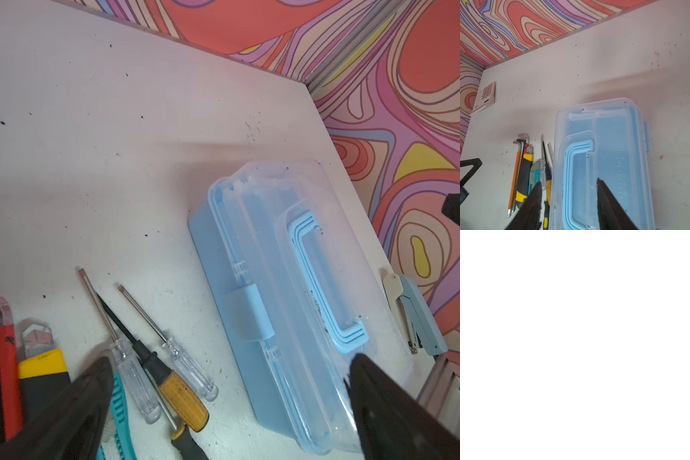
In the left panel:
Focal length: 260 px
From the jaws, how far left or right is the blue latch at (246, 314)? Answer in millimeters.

Probably 20 mm right.

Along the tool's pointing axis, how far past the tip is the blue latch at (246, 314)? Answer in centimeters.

That'd be 12.7 cm.

